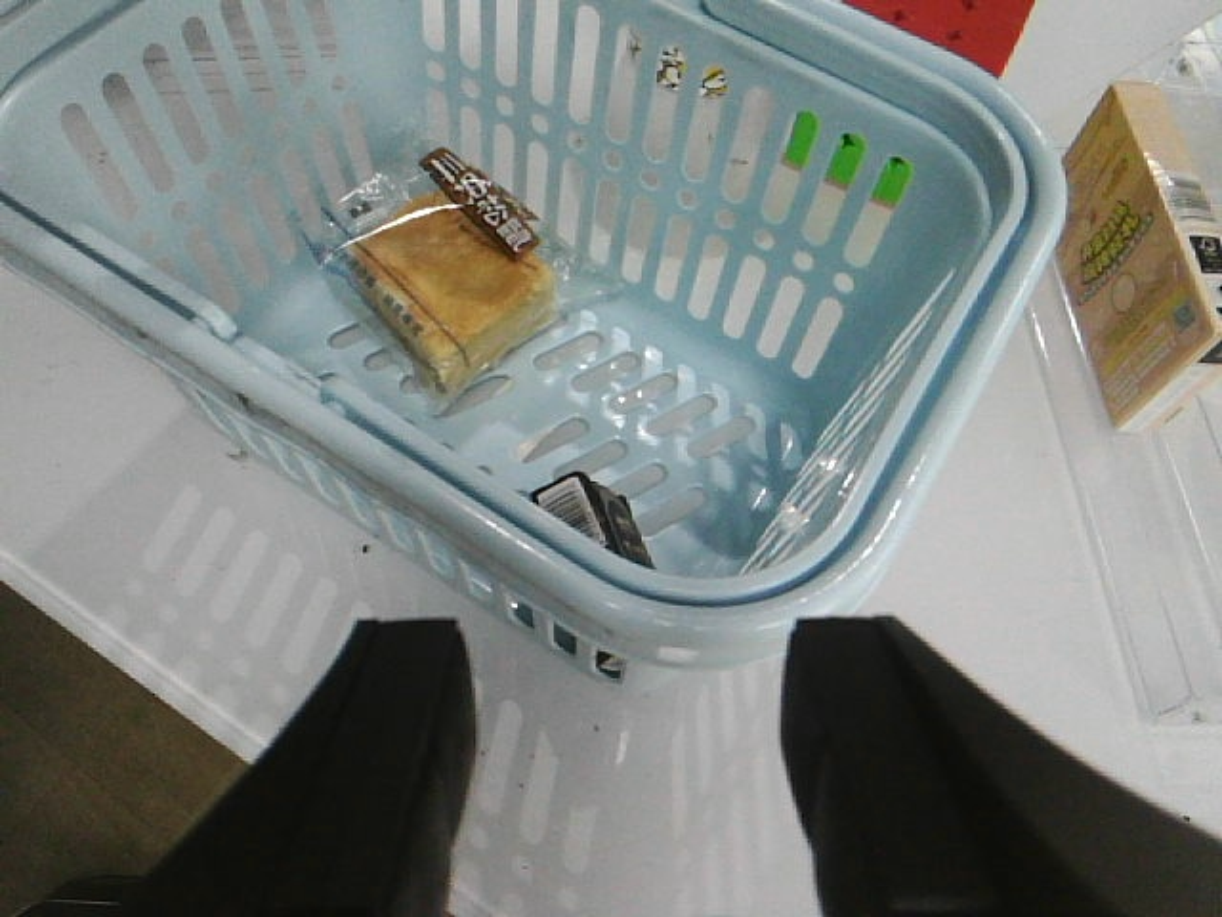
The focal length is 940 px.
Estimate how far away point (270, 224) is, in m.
0.431
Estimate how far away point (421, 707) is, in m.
0.091
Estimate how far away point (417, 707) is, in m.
0.091
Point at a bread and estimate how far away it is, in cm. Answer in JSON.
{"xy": [461, 304], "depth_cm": 42.0}
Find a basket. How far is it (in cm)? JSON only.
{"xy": [821, 205], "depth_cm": 36.8}
